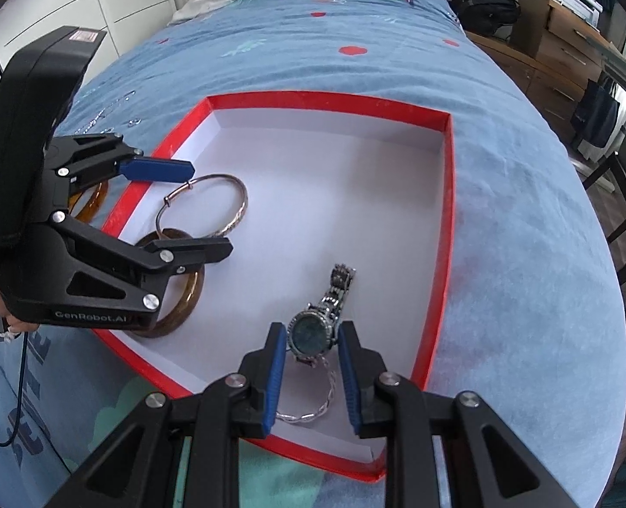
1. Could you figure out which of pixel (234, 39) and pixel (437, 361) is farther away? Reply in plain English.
Between pixel (437, 361) and pixel (234, 39), the one that lies farther from the camera is pixel (234, 39).
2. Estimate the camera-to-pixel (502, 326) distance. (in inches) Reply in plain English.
Pixel (502, 326) sits 4.5 in from the camera.
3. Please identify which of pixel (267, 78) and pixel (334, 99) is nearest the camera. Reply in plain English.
Comparing how far pixel (267, 78) and pixel (334, 99) are from the camera, the nearer is pixel (334, 99).
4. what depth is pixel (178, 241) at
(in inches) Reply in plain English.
The camera sees pixel (178, 241) at a depth of 5.0 in.
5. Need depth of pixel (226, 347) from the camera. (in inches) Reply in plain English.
From the viewpoint of this photo, pixel (226, 347) is 5.2 in away.
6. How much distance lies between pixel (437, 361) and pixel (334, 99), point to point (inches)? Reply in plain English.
Measured point to point, pixel (437, 361) and pixel (334, 99) are 7.1 in apart.
